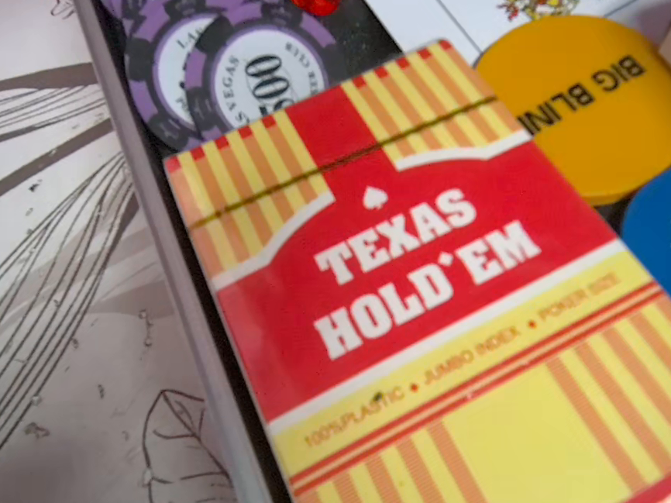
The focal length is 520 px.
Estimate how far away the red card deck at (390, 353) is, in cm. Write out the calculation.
Actual size: about 6.4 cm
Opposite edges: (261, 432), (605, 223)
Apparent size = sqrt((605 - 261)^2 + (432 - 223)^2) = 403 px
Depth = focal length * actual size / apparent size = 520 * 6.4 / 403 = 8.3 cm
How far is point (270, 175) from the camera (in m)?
0.099
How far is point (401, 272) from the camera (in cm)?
8.7
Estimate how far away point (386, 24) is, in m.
0.132
